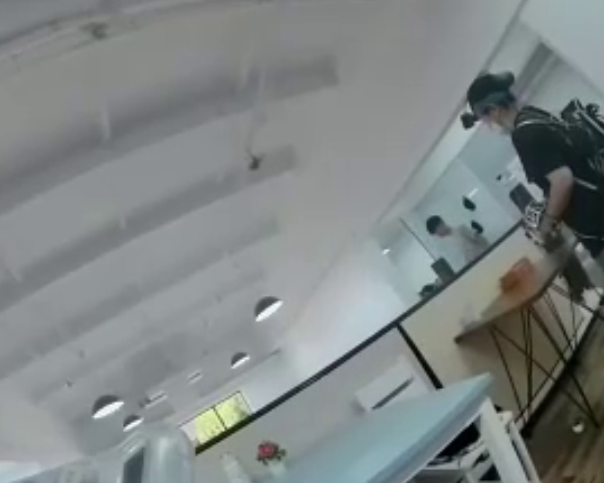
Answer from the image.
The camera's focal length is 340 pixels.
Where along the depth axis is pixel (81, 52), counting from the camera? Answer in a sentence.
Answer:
The distance between the lens and pixel (81, 52) is 2.12 meters.
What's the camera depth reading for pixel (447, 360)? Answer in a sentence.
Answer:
The camera is separated from pixel (447, 360) by 1.89 meters.
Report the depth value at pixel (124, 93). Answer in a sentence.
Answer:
The distance from the camera to pixel (124, 93) comes out to 2.69 meters.
